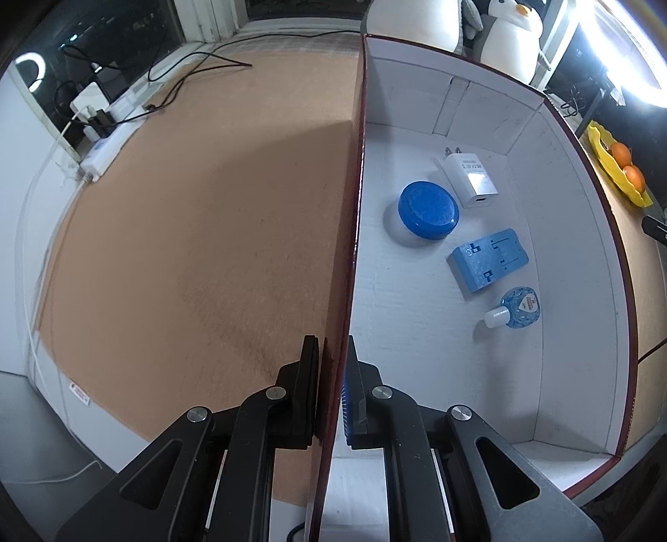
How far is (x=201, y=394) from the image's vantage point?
152 millimetres

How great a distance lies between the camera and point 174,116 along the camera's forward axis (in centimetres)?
24.8

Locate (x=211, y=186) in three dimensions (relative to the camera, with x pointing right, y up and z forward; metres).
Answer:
(-0.106, 0.083, 0.206)

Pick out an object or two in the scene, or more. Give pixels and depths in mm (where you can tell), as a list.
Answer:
- blue block (487, 259): 175 mm
- small bottle (517, 308): 155 mm
- blue round lid (429, 204): 180 mm
- red cardboard box (350, 233)
- white charger (471, 175): 183 mm

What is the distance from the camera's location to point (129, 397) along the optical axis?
5.77 inches

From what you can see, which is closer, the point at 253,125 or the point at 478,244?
the point at 478,244

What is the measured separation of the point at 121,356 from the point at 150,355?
0.037 m

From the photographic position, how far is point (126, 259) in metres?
0.183

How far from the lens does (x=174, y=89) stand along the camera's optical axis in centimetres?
27.7

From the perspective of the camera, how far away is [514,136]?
0.645 ft

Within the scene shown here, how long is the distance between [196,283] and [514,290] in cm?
24.7

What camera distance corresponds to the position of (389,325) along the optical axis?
0.168 m

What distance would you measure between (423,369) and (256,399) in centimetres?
12.4

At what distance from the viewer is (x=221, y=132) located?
0.230m

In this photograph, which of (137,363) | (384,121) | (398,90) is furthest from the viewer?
(384,121)

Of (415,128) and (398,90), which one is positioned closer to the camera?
(398,90)

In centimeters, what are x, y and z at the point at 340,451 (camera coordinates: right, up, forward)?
(0.8, -11.4, 14.1)

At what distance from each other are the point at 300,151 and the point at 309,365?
0.197 meters
